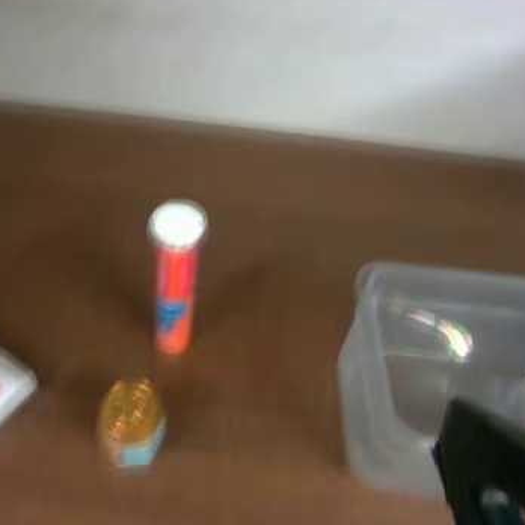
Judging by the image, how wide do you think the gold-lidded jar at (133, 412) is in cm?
4.2

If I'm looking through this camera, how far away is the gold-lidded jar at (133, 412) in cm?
31.0

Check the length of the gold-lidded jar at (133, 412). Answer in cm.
5.9

